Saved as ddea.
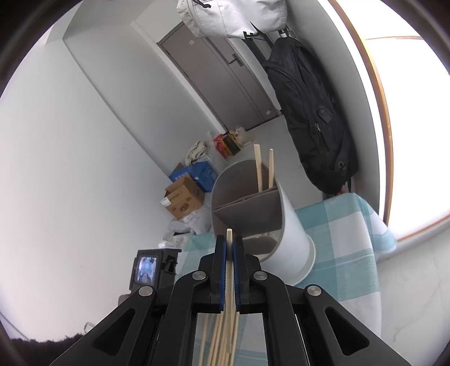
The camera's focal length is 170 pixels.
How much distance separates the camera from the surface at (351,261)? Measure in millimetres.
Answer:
It's 197 millimeters away.
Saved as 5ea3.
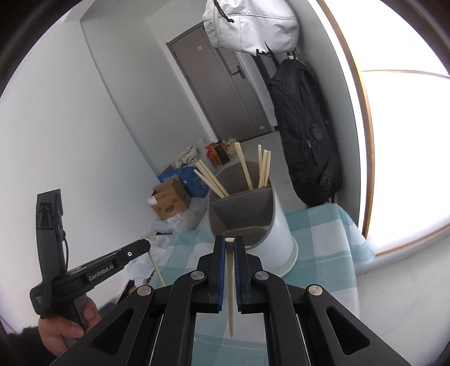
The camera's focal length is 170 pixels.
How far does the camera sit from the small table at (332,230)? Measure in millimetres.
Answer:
Approximately 285 millimeters.
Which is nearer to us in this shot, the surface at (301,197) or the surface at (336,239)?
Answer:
The surface at (336,239).
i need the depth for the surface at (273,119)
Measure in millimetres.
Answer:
I'd say 2263 millimeters.
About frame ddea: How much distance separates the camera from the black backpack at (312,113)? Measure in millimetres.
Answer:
Looks like 320 millimeters.
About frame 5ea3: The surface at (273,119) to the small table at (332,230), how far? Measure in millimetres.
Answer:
roughly 2333 millimeters
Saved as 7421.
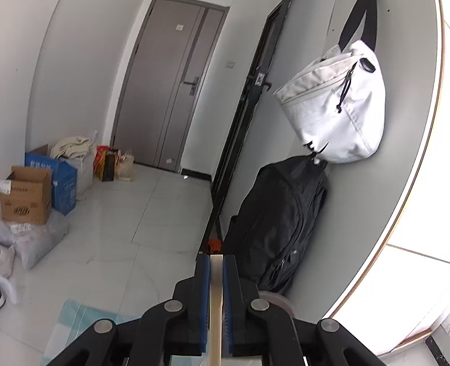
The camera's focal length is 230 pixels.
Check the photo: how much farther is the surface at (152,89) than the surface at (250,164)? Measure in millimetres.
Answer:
The surface at (152,89) sits 947 millimeters further back.
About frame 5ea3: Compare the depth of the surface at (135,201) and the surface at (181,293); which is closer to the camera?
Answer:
The surface at (181,293) is closer.
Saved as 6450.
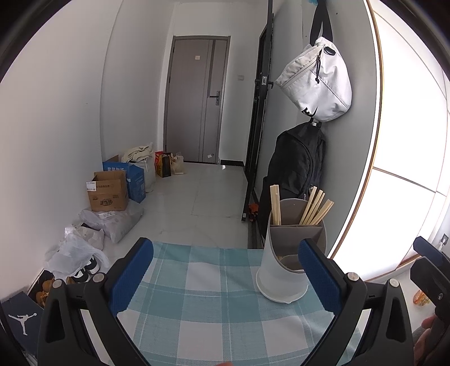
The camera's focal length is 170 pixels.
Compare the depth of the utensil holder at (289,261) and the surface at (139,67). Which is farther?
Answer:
The surface at (139,67) is more distant.
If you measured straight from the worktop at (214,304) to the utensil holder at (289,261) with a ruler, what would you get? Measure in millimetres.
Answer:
157 millimeters or so.
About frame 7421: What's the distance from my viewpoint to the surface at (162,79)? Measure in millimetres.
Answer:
Its depth is about 2173 millimeters.
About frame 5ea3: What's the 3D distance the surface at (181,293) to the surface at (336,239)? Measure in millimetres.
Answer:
Best guess: 294 millimeters.
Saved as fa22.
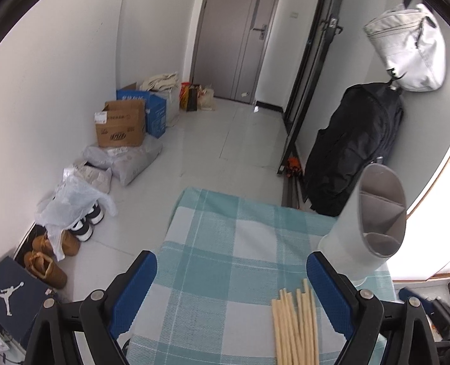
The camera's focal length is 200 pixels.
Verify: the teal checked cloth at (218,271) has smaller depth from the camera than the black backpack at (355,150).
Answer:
Yep.
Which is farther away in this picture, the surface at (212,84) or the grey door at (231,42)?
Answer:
That's the surface at (212,84).
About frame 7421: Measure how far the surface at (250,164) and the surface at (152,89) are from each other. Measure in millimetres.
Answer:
Around 1596 millimeters, point to point.
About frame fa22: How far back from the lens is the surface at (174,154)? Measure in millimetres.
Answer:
About 1207 millimeters.
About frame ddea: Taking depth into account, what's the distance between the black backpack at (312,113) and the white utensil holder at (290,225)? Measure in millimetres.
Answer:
~280 millimeters
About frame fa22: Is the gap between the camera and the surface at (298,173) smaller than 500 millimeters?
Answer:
Nope.
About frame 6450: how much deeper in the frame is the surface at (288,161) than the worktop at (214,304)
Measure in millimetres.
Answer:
257 millimeters farther.
